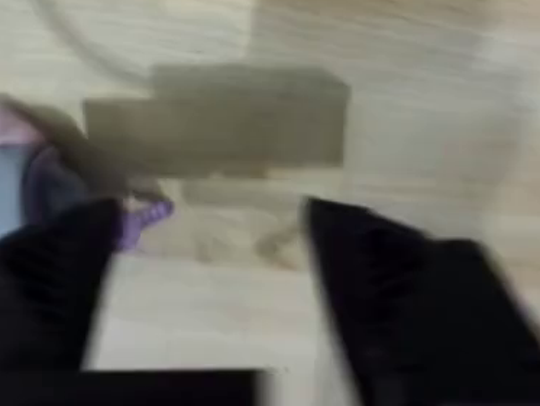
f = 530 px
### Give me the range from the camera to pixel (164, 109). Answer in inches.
8.5

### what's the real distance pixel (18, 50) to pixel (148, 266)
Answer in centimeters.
12.0

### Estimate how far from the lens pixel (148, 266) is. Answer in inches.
10.4

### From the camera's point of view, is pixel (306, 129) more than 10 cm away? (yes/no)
Yes.

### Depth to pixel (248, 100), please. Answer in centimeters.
21.3

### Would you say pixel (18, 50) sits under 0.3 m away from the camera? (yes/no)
Yes.

